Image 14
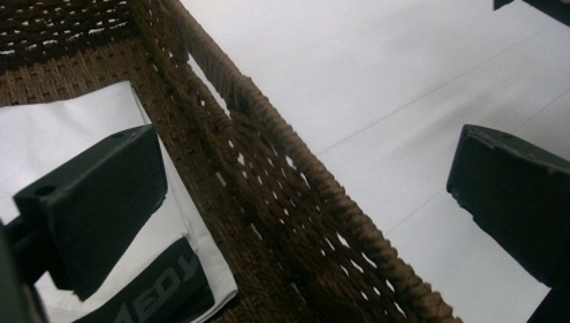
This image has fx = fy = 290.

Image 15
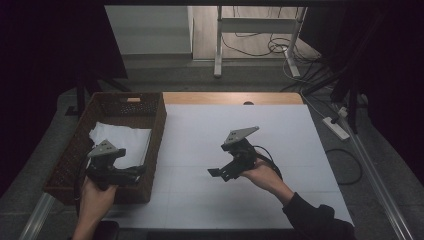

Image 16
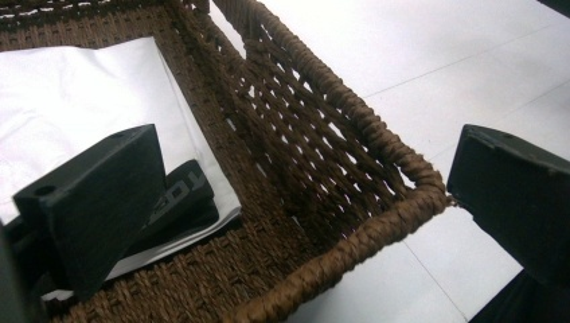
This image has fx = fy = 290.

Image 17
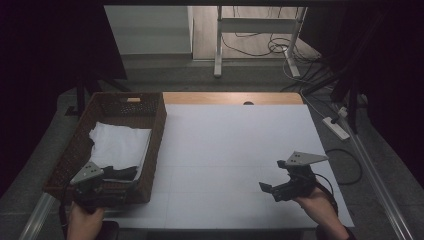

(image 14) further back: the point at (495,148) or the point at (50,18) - the point at (50,18)
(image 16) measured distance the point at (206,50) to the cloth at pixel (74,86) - 0.113 m
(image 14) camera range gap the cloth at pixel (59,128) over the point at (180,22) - 0.044 m
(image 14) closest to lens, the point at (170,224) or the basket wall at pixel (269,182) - the basket wall at pixel (269,182)
